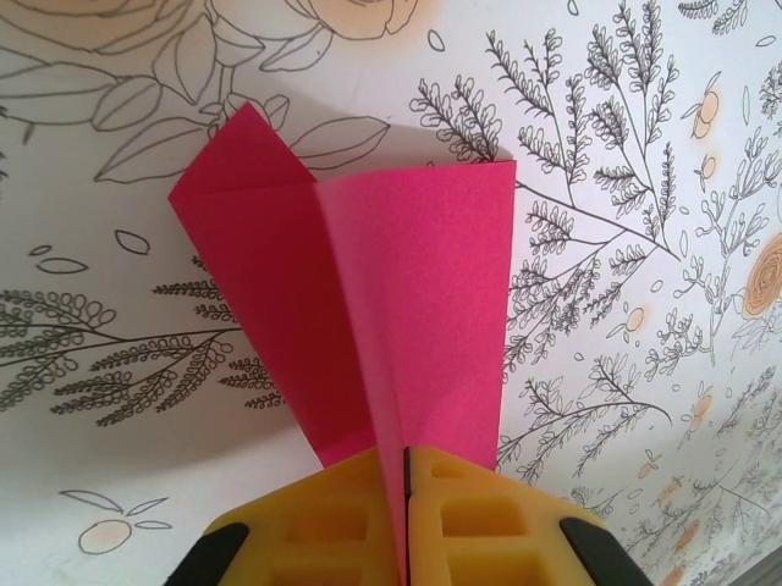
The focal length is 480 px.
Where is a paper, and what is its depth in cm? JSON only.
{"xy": [408, 243], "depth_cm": 10.0}
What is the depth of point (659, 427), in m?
0.203
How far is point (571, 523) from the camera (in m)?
0.062
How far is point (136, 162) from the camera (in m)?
0.072
